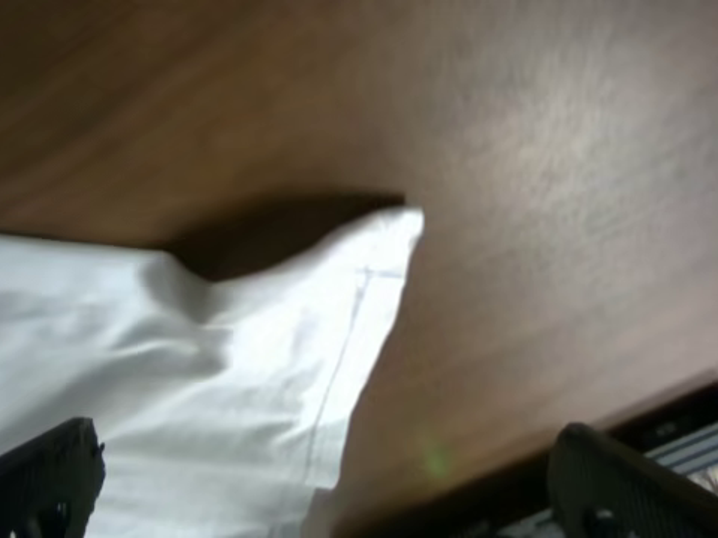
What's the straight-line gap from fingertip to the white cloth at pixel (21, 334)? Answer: Approximately 172 mm.
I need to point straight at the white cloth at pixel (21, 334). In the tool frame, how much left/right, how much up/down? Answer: Left by 131 mm, then down by 41 mm.
